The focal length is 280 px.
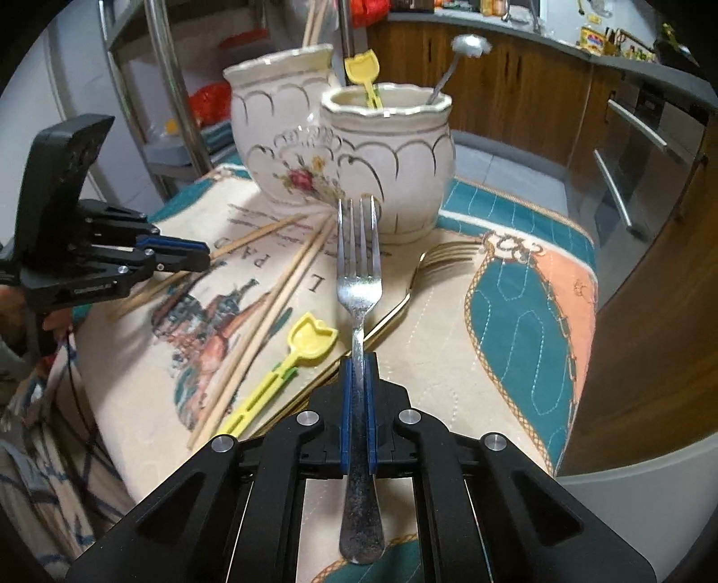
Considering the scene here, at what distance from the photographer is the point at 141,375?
141 mm

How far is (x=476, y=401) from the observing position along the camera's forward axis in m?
0.12

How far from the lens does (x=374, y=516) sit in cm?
7.1

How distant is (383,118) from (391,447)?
0.14m

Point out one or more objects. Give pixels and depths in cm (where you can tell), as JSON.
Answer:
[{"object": "silver fork", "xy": [358, 287], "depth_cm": 14.0}, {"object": "spoon", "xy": [469, 46]}, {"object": "short floral vase", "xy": [391, 148], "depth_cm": 13.2}, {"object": "gold fork", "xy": [423, 264], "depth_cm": 18.1}, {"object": "yellow tulip pick", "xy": [364, 72], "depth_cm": 14.7}]

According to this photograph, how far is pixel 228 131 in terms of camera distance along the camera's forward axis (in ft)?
1.49

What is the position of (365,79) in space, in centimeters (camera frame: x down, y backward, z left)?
(-15.3, -15.1, -0.4)

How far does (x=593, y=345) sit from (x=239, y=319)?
24.1 cm

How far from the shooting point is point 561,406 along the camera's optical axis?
11.4 cm

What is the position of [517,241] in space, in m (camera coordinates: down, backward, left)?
(-0.043, -0.186, -0.122)

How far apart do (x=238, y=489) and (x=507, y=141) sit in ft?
5.42

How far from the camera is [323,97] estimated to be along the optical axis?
140 millimetres

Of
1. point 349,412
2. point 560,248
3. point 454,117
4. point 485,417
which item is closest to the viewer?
point 349,412

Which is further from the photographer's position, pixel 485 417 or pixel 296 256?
pixel 296 256

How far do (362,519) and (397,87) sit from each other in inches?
9.48

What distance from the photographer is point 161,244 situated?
0.16 m

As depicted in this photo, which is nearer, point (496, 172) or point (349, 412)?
point (349, 412)

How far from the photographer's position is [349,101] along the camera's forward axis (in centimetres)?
15.4
